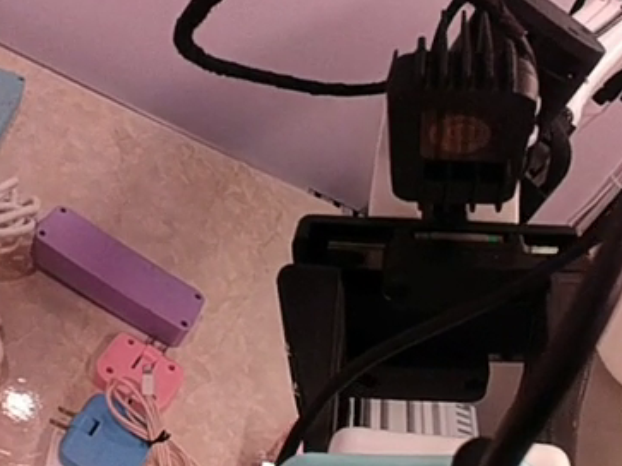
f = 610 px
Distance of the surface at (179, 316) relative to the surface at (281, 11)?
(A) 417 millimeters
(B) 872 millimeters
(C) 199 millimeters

A

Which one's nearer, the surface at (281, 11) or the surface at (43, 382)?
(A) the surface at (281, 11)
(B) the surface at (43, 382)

B

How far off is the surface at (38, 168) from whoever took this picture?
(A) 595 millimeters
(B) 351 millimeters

A

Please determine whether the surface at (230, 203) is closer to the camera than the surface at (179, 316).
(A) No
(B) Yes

A

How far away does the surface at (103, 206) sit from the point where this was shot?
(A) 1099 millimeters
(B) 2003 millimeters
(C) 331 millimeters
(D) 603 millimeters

D

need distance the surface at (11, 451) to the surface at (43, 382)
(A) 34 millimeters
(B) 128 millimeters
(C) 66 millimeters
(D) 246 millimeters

C

